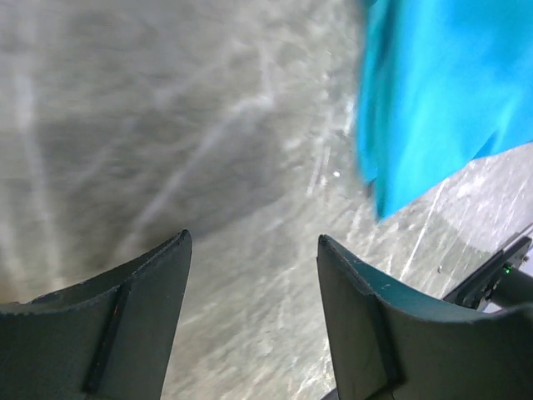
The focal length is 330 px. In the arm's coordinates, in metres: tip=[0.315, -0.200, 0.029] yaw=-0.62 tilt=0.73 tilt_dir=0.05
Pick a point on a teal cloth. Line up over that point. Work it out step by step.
Teal cloth: at (446, 96)
Where the gripper would land: (231, 222)
Gap right in the picture ~ 0.140 m
Gap up in the picture ~ 0.054 m
Picture right, in the arm's axes = (cos(yaw), sin(yaw)) = (cos(-0.62), sin(-0.62)) = (0.814, -0.581)
Picture up, in the arm's axes = (-sin(yaw), cos(yaw)) = (0.581, 0.814)
Move = gap right * picture right + gap up * picture up = 0.140 * (0.814, -0.581) + 0.054 * (0.581, 0.814) = (0.145, -0.037) m
Target = tip + move = (0.315, -0.200) + (0.145, -0.037) = (0.460, -0.237) m
Distance to move = sqrt(0.145**2 + (-0.037)**2) = 0.150 m
Lined up before moving (within 0.02 m)? 0.150 >= 0.02, so no
